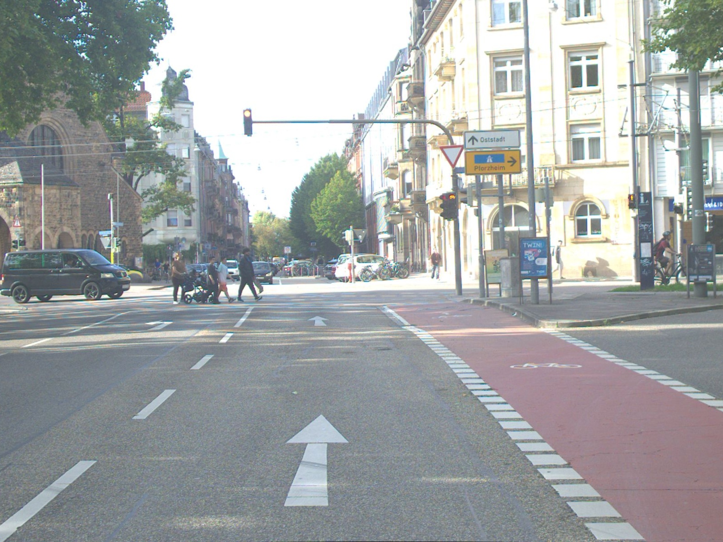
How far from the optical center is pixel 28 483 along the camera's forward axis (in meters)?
10.3

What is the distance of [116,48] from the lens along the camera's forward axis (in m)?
45.5

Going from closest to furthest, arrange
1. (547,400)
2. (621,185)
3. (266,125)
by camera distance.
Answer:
1. (547,400)
2. (266,125)
3. (621,185)

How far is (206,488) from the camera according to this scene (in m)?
9.99

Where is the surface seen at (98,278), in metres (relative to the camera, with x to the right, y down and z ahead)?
(-9.69, 0.30, 57.21)

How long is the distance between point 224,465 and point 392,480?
4.56ft

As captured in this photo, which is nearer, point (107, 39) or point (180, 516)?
point (180, 516)

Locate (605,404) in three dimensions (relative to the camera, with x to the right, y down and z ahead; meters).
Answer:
(2.35, 1.28, 14.88)

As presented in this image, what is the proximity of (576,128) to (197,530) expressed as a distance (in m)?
70.4

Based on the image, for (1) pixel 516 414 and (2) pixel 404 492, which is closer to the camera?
(2) pixel 404 492

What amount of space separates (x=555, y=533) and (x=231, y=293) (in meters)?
38.5

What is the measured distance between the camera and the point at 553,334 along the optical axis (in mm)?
26031

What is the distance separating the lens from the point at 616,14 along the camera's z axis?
76488 mm

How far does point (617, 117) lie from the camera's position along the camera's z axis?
251 ft

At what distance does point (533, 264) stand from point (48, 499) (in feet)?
84.7

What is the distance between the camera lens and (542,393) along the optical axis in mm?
16100

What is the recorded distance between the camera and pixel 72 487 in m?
10.0

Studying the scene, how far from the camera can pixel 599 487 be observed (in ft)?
33.1

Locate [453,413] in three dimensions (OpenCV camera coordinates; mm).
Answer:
(855, 1319, 14429)

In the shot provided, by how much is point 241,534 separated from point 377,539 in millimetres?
748

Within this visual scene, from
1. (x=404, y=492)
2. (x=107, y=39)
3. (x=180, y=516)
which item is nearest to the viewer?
(x=180, y=516)

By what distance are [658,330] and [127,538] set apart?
19.5 m

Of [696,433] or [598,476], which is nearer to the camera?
[598,476]
